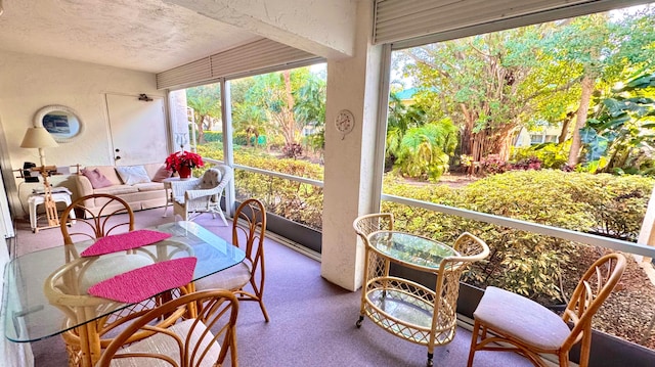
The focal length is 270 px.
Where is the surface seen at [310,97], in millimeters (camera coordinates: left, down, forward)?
(198, -1011, 3207)

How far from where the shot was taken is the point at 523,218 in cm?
178

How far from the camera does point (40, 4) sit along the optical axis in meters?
2.25

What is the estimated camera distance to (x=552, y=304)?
69.7 inches

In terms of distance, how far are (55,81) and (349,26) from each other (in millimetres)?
4819

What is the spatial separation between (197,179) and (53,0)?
2376 millimetres

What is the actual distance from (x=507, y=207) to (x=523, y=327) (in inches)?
30.5

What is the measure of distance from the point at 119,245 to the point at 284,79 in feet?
8.35

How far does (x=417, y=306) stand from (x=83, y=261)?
6.78ft

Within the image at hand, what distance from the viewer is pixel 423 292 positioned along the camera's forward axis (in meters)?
2.16

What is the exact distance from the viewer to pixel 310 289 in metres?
2.42

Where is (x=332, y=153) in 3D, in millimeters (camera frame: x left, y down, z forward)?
(-40, -259, 2381)

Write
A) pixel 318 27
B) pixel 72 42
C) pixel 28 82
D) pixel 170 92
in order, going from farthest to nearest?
pixel 170 92, pixel 28 82, pixel 72 42, pixel 318 27

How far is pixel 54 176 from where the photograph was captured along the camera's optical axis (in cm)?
415

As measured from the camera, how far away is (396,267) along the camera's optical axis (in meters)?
2.37

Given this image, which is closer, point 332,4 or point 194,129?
point 332,4

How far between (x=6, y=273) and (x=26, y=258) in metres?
0.24

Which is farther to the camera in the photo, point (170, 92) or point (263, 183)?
point (170, 92)

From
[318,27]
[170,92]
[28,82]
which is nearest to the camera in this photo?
[318,27]

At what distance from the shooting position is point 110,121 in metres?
4.74

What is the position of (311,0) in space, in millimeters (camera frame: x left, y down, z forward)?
(104, -1200, 1787)

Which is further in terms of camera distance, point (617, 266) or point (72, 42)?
point (72, 42)

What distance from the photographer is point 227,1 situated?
142 centimetres
